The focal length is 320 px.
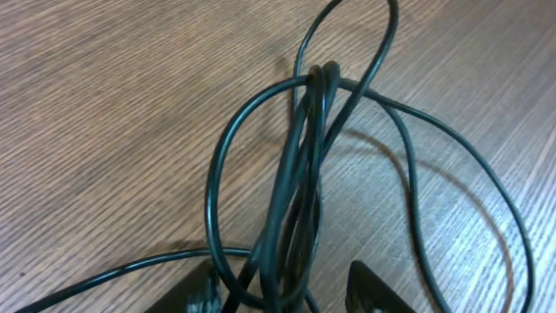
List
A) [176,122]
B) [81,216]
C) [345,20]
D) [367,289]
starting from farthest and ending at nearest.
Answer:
[345,20] → [176,122] → [81,216] → [367,289]

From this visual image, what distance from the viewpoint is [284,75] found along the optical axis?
0.603 feet

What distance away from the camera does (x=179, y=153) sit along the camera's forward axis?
0.15m

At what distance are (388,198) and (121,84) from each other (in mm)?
151

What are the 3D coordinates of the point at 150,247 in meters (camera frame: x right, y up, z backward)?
(-0.055, -0.039, -0.138)

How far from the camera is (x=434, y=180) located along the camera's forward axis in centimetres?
18.3

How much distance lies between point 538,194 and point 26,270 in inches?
10.88

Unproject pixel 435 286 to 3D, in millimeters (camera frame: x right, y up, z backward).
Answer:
(81, -67, -158)

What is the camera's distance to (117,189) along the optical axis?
14.3cm

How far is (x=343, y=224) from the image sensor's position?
6.33 inches

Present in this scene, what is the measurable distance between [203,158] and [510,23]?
26.6 centimetres

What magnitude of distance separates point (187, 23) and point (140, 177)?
92 millimetres

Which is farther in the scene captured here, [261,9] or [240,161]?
[261,9]

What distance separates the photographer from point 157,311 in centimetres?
6.2

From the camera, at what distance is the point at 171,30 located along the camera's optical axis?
0.580 feet

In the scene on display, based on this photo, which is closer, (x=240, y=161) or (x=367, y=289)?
(x=367, y=289)

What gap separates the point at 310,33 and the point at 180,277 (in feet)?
0.50

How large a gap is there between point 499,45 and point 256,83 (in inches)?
7.75

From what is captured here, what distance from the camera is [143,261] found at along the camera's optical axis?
0.13m

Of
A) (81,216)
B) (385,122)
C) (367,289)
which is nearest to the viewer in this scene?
(367,289)

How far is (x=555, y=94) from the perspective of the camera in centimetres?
23.3

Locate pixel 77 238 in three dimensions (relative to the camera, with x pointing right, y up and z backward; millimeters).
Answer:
(-83, -34, -133)

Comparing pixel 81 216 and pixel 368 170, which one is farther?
pixel 368 170
